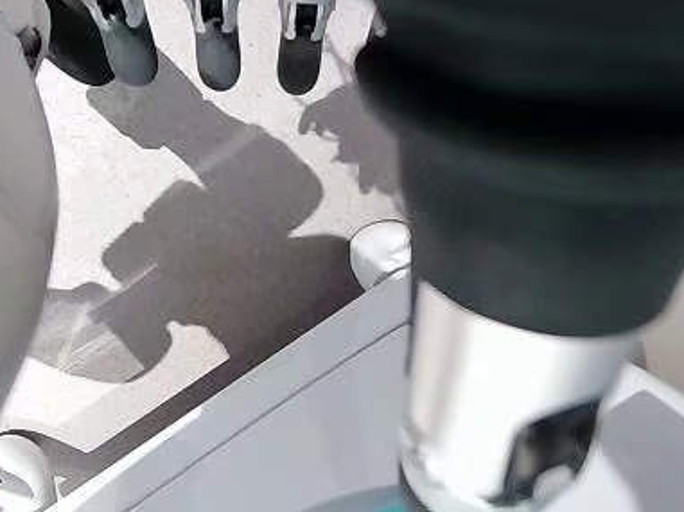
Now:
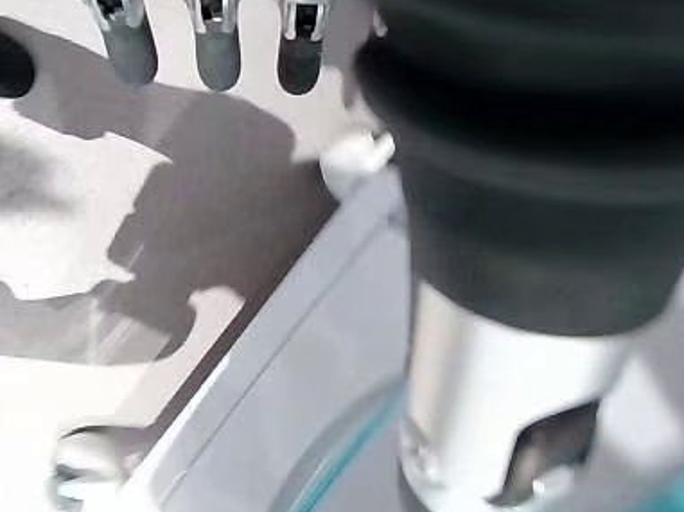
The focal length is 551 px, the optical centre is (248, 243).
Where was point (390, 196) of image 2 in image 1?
hidden
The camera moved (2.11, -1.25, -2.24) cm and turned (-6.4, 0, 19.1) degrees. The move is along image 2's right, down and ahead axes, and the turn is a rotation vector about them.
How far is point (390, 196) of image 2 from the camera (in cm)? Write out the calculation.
Match in image 1: hidden, so can't triangulate
Depth ≈ 69.1 cm
